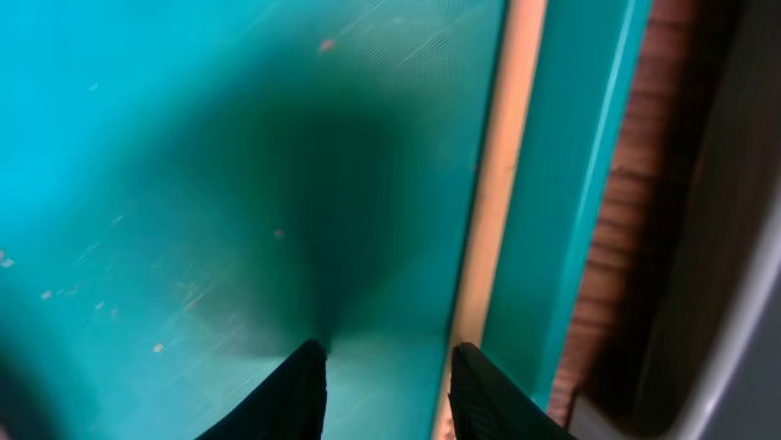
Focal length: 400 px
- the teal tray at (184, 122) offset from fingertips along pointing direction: 1.5 cm
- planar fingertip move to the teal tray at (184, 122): left 4.4 cm, up 5.4 cm
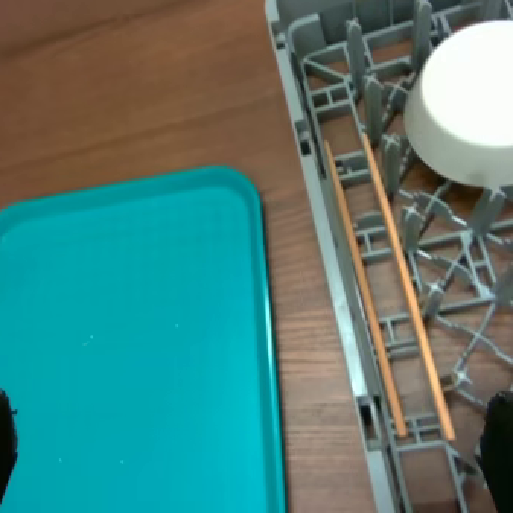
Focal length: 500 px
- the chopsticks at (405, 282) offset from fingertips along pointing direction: 24.9 cm
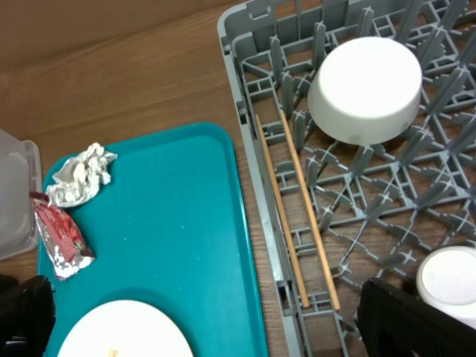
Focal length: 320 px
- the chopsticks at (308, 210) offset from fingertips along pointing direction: 24.5 cm
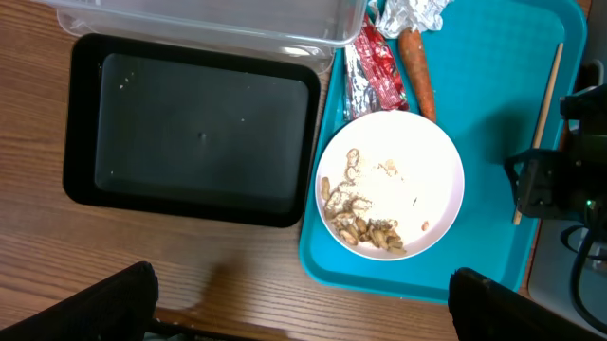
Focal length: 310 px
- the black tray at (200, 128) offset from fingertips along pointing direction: 29.1 cm
